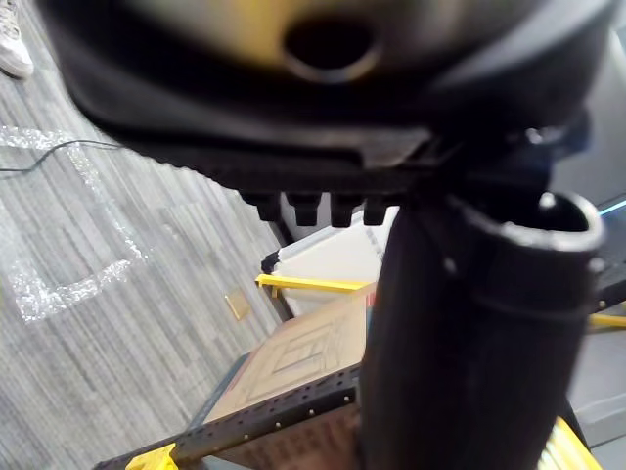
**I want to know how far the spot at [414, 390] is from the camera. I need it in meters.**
0.054

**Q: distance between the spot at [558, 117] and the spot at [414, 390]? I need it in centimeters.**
5.3

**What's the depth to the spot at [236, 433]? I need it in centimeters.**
46.2

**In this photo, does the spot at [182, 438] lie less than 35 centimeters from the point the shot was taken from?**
no

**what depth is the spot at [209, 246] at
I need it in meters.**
1.127

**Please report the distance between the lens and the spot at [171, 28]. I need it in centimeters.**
3.9

